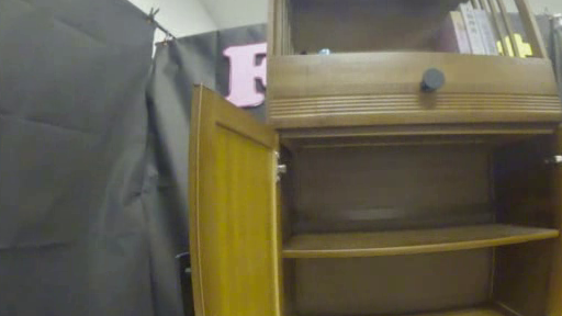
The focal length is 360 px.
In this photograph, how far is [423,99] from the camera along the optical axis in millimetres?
493

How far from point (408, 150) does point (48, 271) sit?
0.993m

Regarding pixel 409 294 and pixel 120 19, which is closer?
pixel 409 294

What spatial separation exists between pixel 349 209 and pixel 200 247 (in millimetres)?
525

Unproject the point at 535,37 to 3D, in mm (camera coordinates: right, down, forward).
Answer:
(477, -266, 503)

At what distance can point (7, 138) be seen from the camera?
2.253 feet

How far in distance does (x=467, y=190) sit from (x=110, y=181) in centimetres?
104.2

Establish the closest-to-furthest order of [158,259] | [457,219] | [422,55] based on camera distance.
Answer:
[422,55] → [457,219] → [158,259]

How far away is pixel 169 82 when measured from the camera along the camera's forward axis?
1.289 m

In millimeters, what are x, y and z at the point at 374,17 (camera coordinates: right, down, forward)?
(257, -450, 885)

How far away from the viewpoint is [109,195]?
1.026 meters

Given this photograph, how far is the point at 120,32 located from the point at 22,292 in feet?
3.485

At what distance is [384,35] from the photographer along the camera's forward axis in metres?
0.869

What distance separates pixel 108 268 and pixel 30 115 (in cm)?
56.0

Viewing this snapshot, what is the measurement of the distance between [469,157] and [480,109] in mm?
350

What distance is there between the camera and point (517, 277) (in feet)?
1.927

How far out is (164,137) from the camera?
1206 millimetres

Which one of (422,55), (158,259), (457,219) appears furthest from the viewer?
(158,259)

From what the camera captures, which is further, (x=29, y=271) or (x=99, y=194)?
(x=99, y=194)

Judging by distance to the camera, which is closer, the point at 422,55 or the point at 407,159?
the point at 422,55

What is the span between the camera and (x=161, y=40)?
144.8 cm

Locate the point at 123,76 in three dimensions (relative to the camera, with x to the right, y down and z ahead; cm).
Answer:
(-58.3, -34.4, 117.5)

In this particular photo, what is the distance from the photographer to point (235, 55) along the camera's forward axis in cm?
129.9
